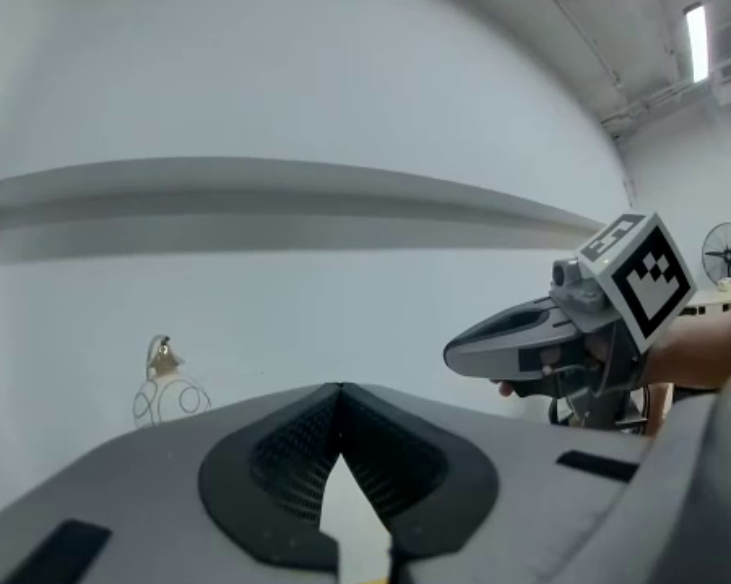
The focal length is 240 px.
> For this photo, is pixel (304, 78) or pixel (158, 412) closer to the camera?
pixel (158, 412)
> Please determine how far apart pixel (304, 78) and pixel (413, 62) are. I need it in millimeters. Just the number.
405
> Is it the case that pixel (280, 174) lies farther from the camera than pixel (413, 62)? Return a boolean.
False
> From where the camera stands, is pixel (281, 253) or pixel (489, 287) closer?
pixel (281, 253)
